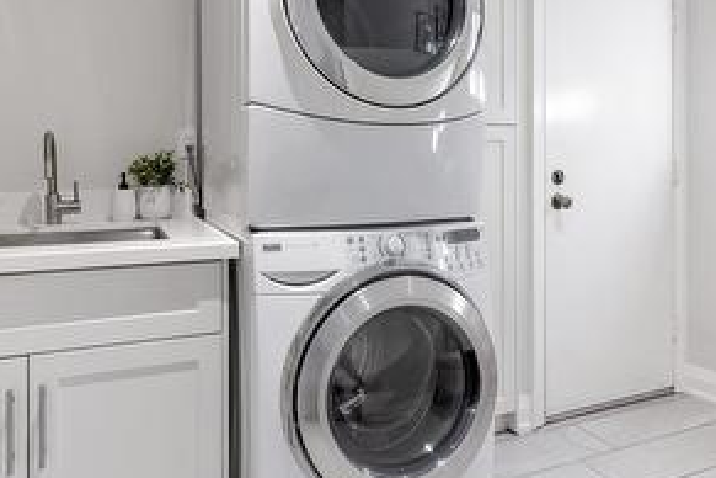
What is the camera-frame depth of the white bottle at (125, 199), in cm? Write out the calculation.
Opposite edges: (124, 171), (124, 221)
Actual span across the line of sight ≈ 17.5 cm
Span in the image = 221 - 171 = 50 px
Focal length ≈ 560 px
Depth = focal length × actual span / span in the image = 560 × 17.5 / 50 = 196.0 cm
